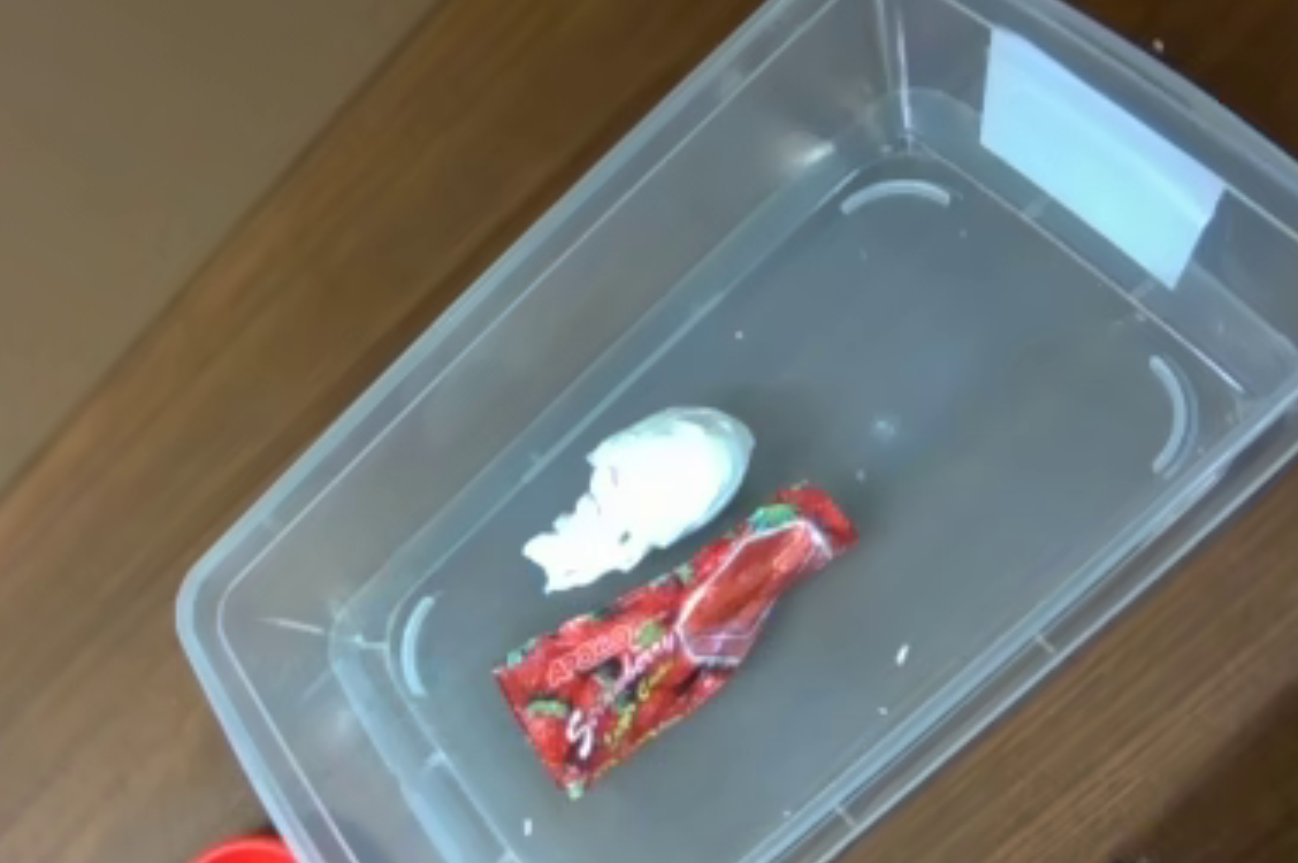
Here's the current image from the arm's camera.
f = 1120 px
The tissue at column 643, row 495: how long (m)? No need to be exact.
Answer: It comes to about 0.09 m.
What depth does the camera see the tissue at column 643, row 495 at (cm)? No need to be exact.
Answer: Approximately 39 cm.
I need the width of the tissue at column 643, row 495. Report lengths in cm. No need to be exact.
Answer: That'd be about 4 cm.
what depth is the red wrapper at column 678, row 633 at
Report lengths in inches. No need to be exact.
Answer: Maybe 15 in.
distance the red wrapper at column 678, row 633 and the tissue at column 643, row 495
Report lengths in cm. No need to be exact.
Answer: About 5 cm apart.
